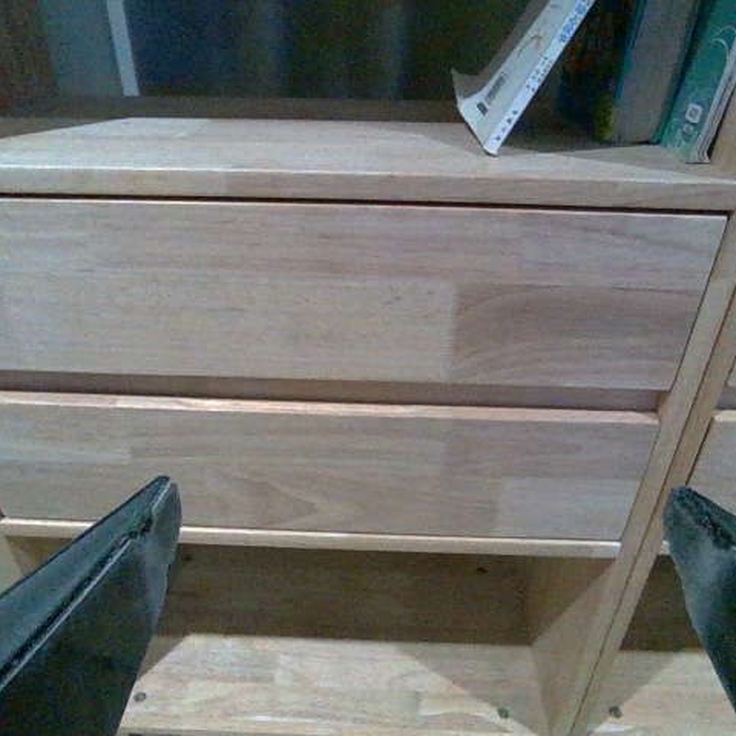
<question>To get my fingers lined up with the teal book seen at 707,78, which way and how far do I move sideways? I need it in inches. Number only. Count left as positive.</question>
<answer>-8.4</answer>
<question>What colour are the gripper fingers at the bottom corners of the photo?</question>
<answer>Dark grey</answer>
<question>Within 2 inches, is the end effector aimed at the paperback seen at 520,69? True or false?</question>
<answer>False.</answer>
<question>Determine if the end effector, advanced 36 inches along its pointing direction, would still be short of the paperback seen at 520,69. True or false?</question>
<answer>False.</answer>
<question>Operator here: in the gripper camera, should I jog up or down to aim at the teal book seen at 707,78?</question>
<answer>up</answer>
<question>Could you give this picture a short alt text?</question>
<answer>Wooden drawers with books on top, seen between gripper fingers</answer>
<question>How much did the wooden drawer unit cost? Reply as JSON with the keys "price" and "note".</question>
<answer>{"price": null, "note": "The photo doesn't show what the drawer unit cost."}</answer>
